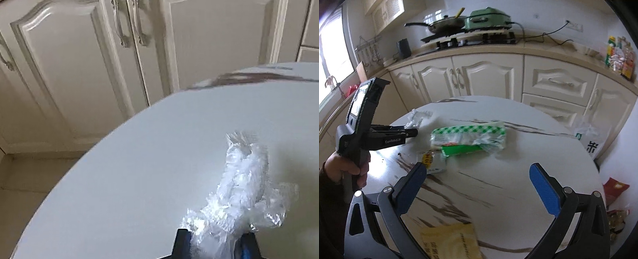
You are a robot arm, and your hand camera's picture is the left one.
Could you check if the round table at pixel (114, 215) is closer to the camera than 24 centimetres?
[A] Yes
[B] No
[A] Yes

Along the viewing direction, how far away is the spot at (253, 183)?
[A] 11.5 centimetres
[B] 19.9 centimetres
[A] 11.5 centimetres

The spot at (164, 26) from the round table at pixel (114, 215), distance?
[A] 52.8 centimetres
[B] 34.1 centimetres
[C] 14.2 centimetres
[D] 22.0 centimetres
[A] 52.8 centimetres

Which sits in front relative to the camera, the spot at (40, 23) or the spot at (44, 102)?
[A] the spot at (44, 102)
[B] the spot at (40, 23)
[B] the spot at (40, 23)

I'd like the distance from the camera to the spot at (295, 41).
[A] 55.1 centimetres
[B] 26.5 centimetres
[A] 55.1 centimetres

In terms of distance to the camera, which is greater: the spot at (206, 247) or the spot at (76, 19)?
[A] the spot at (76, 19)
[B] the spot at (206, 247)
[A] the spot at (76, 19)

